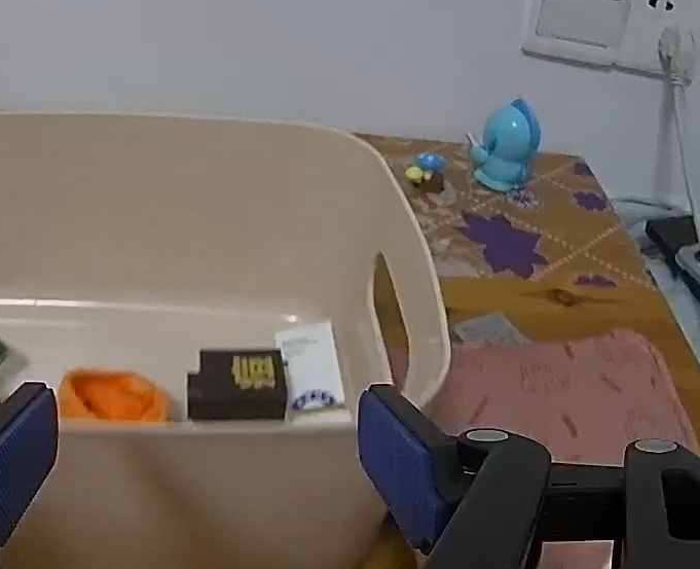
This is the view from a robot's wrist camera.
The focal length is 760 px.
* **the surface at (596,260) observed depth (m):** 0.53
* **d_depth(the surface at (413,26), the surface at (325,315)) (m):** 0.19
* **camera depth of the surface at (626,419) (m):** 0.31
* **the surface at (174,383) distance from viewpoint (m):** 0.38
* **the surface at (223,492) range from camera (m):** 0.22
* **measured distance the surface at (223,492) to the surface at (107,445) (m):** 0.04
